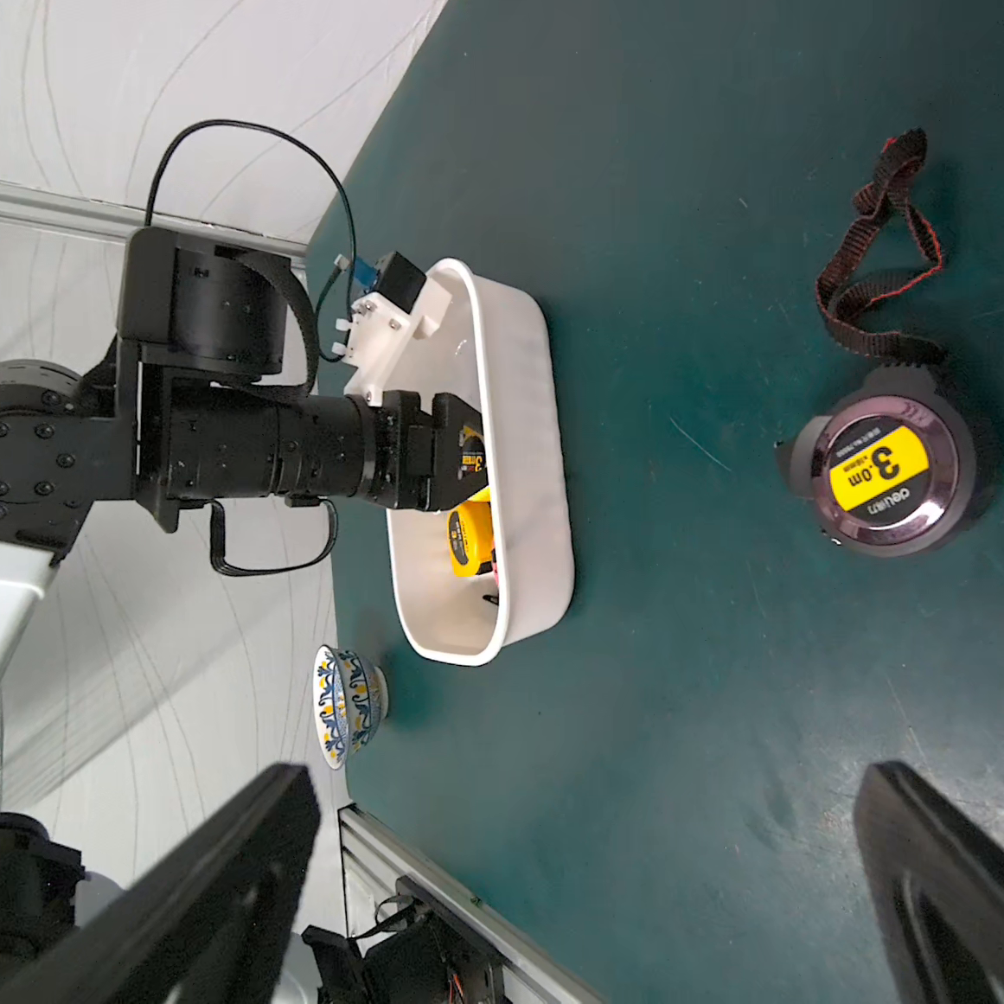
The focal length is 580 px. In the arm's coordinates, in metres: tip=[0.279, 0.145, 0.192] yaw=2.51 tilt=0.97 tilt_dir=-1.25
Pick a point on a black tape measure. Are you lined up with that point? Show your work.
Black tape measure: at (885, 465)
Going straight down, the gripper lands at: (967, 633)
Error right in the picture ≈ -0.012 m
Error up in the picture ≈ 0.057 m
Picture right, in the arm's axes = (cos(yaw), sin(yaw)) = (cos(2.51), sin(2.51)) = (-0.807, 0.590)
Picture up, in the arm's axes = (-sin(yaw), cos(yaw)) = (-0.590, -0.807)
Move = error right × picture right + error up × picture up = -0.012 × (-0.807, 0.590) + 0.057 × (-0.590, -0.807) = (-0.024, -0.053) m
Target = tip + move = (0.279, 0.145) + (-0.024, -0.053) = (0.255, 0.092) m
Distance to move = √((-0.024)² + (-0.053)²) = 0.058 m
Lined up (within 0.02 m)? 0.058 ≥ 0.02, so no
